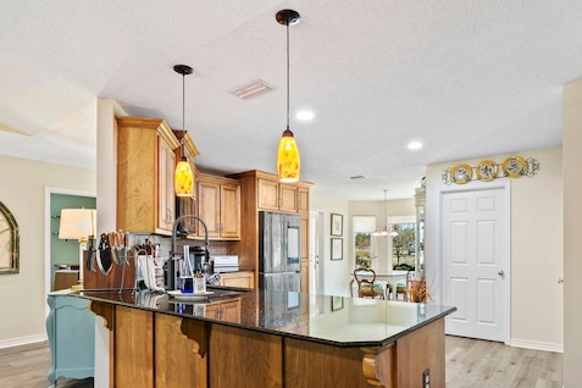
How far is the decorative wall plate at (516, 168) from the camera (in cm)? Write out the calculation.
Endpoints: (501, 167), (527, 167)
Real size ≈ 31.1 cm
Apparent size = 527 - 501 = 26 px
Focal length ≈ 390 px
Depth = focal length * real size / apparent size = 390 * 31.1 / 26 = 466.5 cm
